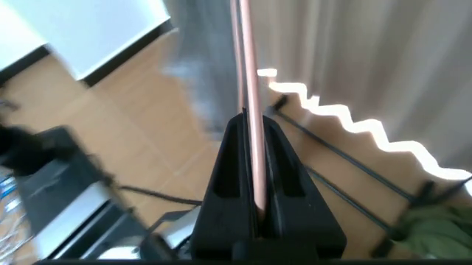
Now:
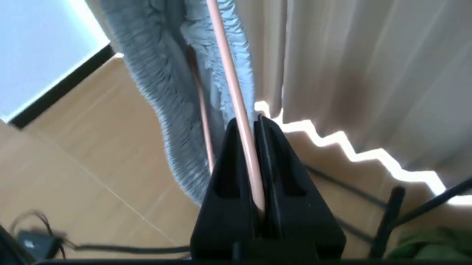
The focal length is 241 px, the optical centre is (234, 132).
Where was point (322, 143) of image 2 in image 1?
[353, 130]
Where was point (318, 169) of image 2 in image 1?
[345, 153]
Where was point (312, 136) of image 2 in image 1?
[343, 121]
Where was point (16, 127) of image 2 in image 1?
[86, 85]
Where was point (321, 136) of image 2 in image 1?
[354, 121]
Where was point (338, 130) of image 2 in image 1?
[371, 118]
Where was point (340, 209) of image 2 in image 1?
[360, 193]
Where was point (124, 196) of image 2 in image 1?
[163, 152]
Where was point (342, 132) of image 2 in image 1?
[376, 120]
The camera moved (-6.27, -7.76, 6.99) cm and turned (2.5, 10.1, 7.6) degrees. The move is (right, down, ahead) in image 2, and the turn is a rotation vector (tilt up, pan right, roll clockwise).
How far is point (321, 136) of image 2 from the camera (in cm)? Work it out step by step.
Same point in image 1: (354, 121)
Lens distortion: small
Without the rotation = (354, 121) rotated by (-2.5, -10.1, -7.6) degrees = (303, 120)
Shift in x = 303 - 321 = -18 px
Pixels from centre = 303 - 234 = 69 px
Depth = (focal length * move right - pixels from centre * move ahead) / shift = (241 * (-6.27) - 69 * 6.99) / (-18) = (-1511.07 - 482.31) / (-18) = -1993.38 / (-18) = 110.7 cm
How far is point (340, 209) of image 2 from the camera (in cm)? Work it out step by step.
Same point in image 1: (360, 193)
Lens distortion: small
Without the rotation = (360, 193) rotated by (-2.5, -10.1, -7.6) degrees = (318, 186)
Shift in y = 186 - 209 = -23 px
Pixels from centre = 186 - 132 = 54 px
Depth = (focal length * move down - pixels from centre * move ahead) / shift = (241 * (-7.76) - 54 * 6.99) / (-23) = (-1870.16 - 377.46) / (-23) = -2247.62 / (-23) = 97.7 cm
